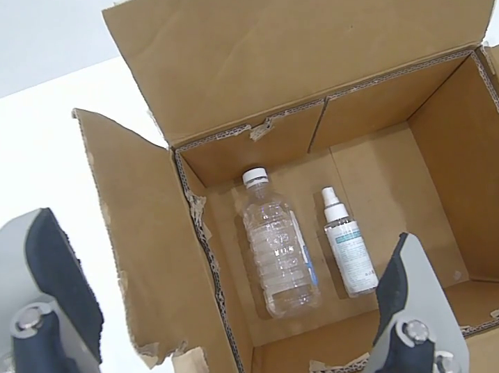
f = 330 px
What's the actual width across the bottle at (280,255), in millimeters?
66 millimeters

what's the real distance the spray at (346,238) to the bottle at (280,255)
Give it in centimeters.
8.1 centimeters

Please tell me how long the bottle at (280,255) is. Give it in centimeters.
18.6 centimeters

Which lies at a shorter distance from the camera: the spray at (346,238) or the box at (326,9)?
The box

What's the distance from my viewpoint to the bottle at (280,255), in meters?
0.391 meters

